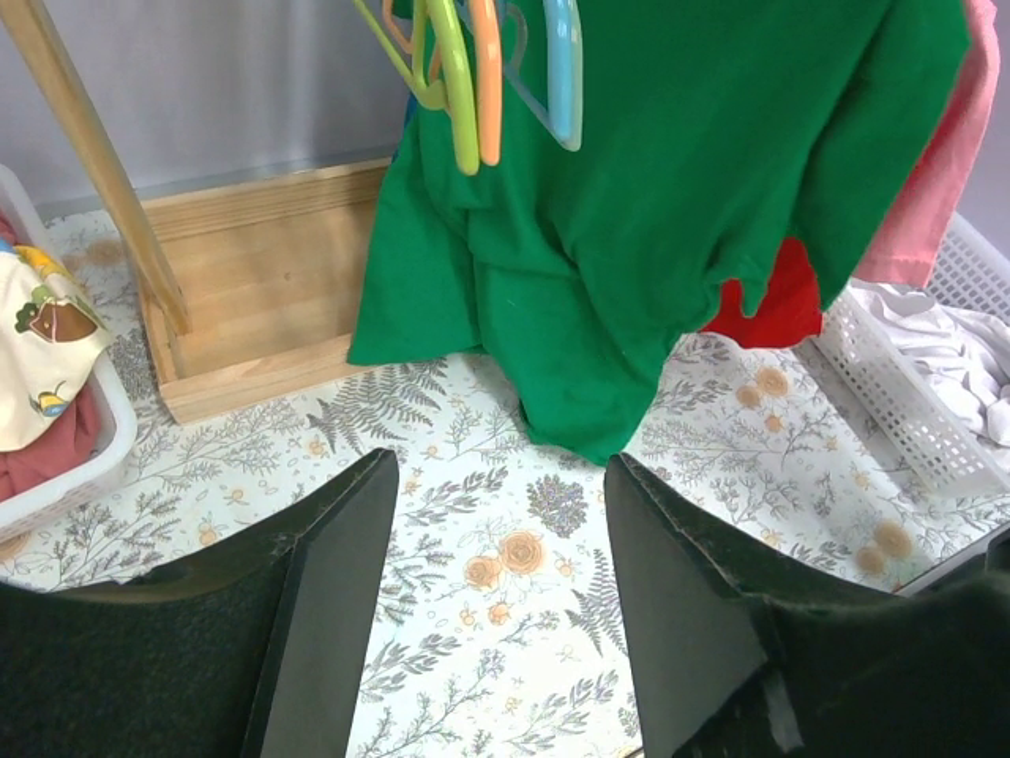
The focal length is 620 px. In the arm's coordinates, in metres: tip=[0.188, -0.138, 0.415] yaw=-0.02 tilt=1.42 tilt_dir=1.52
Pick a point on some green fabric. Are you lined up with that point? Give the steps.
Green fabric: at (748, 122)
Spot straight below the gripper: (415, 666)
Offset right in the image ≈ 0.171 m
Offset up in the image ≈ 0.275 m
Image right, in the arm's axes = (cos(yaw), sin(yaw)) = (cos(-0.02), sin(-0.02)) = (1.000, -0.020)
Image up, in the arm's axes = (-sin(yaw), cos(yaw)) = (0.020, 1.000)
Move = offset right × image right + offset up × image up = 0.171 × (1.000, -0.020) + 0.275 × (0.020, 1.000) = (0.177, 0.272) m
New position = tip + move = (0.188, -0.138) + (0.177, 0.272) = (0.365, 0.134) m
Length of the move = √(0.177² + 0.272²) = 0.325 m
Lined up (within 0.02 m)? 0.325 ≥ 0.02, so no
